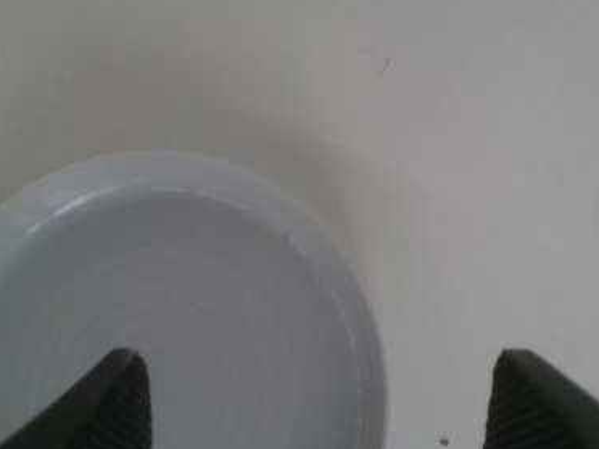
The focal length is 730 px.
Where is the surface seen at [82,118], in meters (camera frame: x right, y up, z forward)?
(-0.093, 0.046, 0.310)

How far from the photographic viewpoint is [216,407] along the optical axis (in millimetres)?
280

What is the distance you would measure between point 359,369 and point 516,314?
0.201 ft

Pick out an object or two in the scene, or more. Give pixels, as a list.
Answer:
- bowl [144, 341]

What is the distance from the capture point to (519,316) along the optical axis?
10.78 inches

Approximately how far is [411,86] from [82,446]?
0.24 metres

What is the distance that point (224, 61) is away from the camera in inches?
12.21

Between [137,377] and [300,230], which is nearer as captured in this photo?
[137,377]

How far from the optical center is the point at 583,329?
270 mm

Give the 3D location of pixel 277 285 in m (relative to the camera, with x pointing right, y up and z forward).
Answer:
(-0.008, -0.024, 0.284)

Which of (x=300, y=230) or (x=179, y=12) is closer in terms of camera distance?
(x=300, y=230)

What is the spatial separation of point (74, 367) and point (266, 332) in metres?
0.07

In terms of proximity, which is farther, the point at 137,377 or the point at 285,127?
the point at 285,127

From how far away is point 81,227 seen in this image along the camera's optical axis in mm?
284

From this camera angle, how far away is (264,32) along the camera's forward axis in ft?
1.02

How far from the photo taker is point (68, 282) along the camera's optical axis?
11.09 inches

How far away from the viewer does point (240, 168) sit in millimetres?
288

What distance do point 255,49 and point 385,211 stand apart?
0.09 metres
